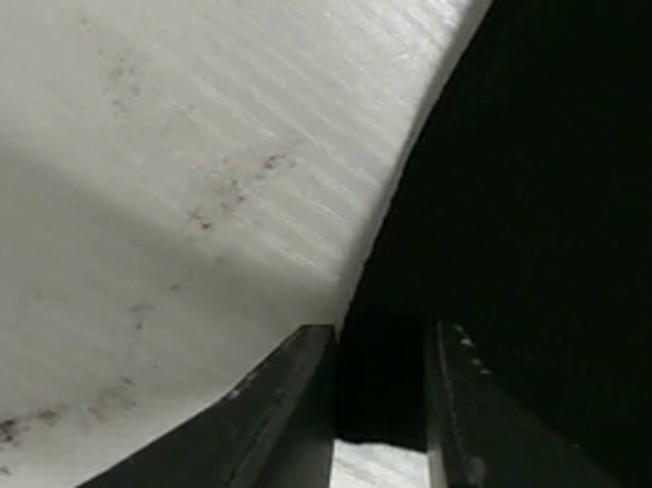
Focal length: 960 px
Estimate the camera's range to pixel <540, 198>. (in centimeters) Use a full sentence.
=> The range from the camera to pixel <540, 198> is 15.1cm.
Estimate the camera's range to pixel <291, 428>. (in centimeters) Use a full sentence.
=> The range from the camera to pixel <291, 428> is 11.7cm.
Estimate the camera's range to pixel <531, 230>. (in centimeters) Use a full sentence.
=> The range from the camera to pixel <531, 230> is 15.3cm.
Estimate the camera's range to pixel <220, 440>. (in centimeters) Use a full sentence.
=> The range from the camera to pixel <220, 440> is 9.7cm.
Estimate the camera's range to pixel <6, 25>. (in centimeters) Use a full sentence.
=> The range from the camera to pixel <6, 25> is 12.8cm.
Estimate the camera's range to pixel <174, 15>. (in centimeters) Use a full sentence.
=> The range from the camera to pixel <174, 15> is 13.2cm.
